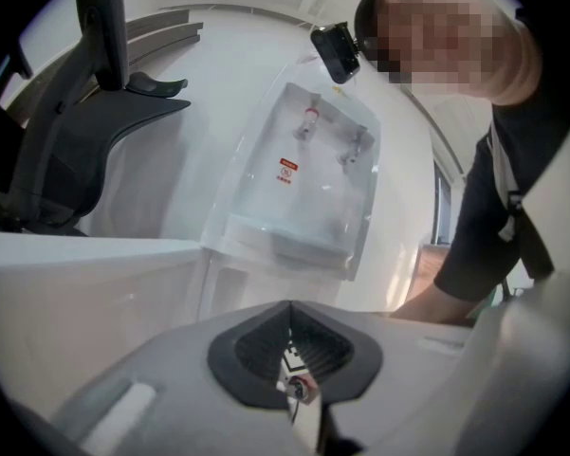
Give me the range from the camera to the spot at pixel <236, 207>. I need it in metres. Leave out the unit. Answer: 0.206
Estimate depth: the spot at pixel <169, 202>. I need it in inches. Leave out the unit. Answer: 20.7
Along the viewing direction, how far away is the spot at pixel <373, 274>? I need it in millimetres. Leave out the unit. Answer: 714
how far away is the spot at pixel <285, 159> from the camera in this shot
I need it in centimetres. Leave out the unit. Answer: 23.8
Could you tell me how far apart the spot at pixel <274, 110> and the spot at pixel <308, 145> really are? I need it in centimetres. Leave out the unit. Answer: 8.9
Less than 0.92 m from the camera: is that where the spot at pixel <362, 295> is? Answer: yes
